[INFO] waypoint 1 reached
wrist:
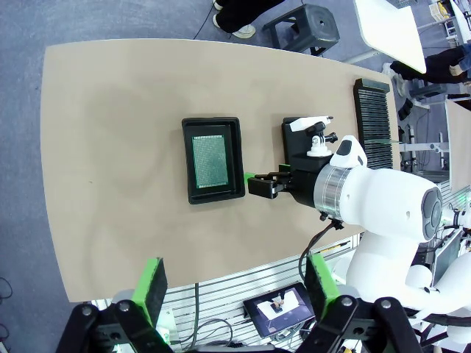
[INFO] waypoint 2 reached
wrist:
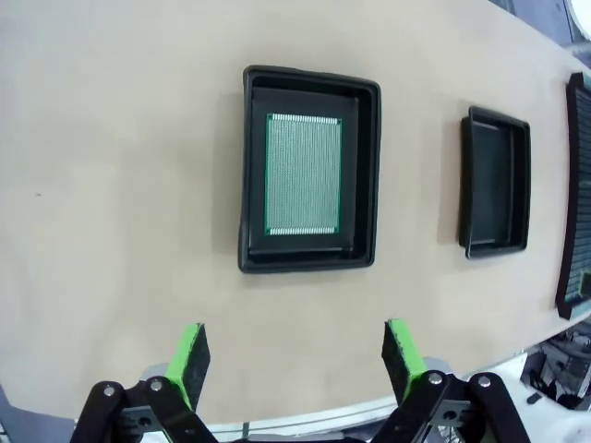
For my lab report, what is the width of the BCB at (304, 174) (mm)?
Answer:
79 millimeters
